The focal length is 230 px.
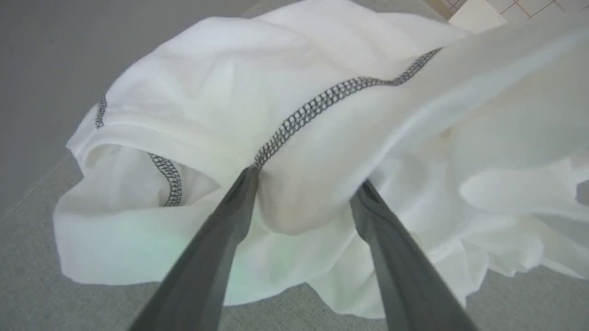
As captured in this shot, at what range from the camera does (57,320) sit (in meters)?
0.132

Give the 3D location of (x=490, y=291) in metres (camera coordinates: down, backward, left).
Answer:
(0.098, -0.153, -0.142)

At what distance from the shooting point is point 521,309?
0.501 ft

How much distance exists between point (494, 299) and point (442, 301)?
161 millimetres

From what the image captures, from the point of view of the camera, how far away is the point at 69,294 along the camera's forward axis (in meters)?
0.137

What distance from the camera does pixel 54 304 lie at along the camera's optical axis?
0.135 m

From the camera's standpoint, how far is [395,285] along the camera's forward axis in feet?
0.203

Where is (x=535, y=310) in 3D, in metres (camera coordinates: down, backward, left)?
(0.117, -0.154, -0.183)

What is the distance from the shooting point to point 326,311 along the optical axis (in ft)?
0.463

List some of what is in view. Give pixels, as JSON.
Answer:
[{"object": "garment", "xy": [221, 105]}]

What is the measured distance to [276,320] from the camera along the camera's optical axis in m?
0.138

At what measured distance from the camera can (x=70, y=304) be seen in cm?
13.5
